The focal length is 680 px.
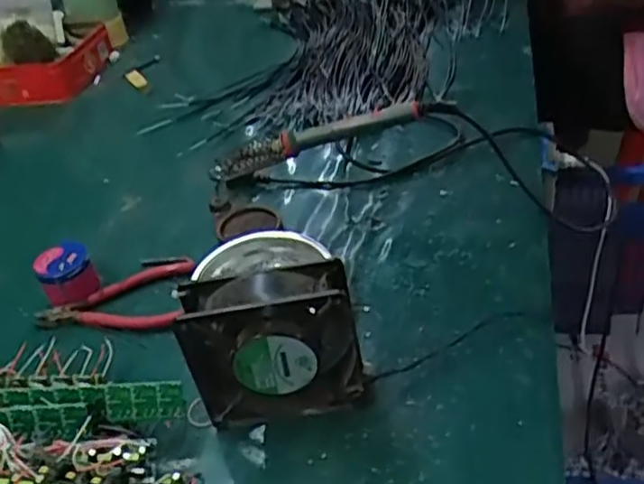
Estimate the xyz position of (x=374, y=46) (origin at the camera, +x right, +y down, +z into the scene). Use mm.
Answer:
(75, -278, 968)

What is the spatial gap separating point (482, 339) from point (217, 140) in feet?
1.461

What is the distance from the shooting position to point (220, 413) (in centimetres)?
50.7

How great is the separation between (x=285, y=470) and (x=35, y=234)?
0.452 m

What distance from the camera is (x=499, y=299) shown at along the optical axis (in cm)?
57.0

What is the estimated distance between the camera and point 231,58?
3.488 feet

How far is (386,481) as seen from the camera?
1.526 ft

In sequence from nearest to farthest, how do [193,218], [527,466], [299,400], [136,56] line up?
1. [527,466]
2. [299,400]
3. [193,218]
4. [136,56]

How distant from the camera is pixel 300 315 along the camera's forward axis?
1.559 ft

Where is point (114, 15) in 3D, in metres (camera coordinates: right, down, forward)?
(-0.350, -0.380, 1.145)

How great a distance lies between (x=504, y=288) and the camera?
58.3 cm

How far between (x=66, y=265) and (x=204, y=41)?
0.602m

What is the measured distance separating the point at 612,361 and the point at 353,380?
0.989 metres

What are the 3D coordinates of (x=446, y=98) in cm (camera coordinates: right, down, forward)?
(15.4, -17.7, 84.0)

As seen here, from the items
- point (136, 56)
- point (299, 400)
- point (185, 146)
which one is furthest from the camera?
point (136, 56)

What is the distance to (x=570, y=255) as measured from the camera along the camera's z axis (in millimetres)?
922

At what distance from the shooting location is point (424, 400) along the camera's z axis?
0.508 meters

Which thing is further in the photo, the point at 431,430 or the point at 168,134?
the point at 168,134

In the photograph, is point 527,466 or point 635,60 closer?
point 527,466

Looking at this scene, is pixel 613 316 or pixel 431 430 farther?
pixel 613 316

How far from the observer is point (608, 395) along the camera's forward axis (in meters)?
1.263

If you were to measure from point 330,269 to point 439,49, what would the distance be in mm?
598

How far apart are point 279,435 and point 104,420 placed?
13.0 centimetres
